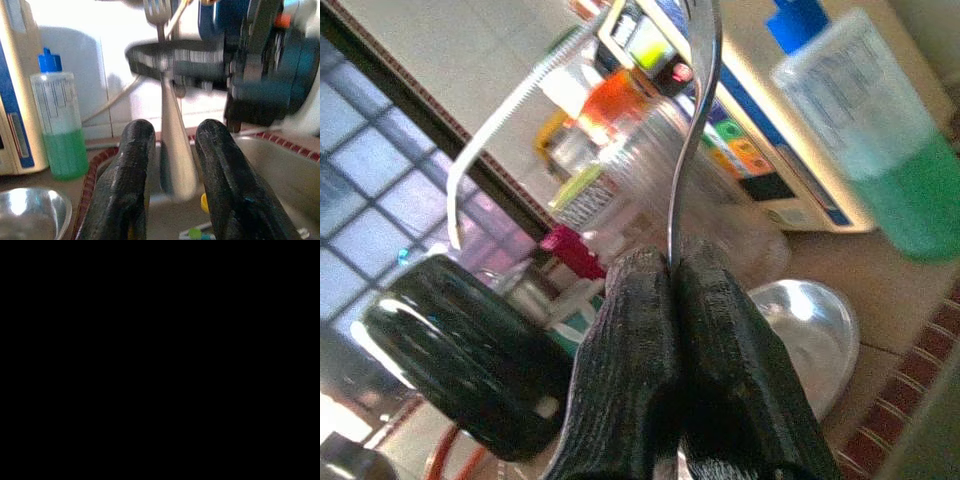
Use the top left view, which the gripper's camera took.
viewer distance to the fork handle near column 172, row 150:
9.9 centimeters
distance the surface at column 60, row 179 to the fork handle near column 172, row 150:
28.7 centimeters
camera-to-surface at column 305, row 10 distance:
11.2 centimeters
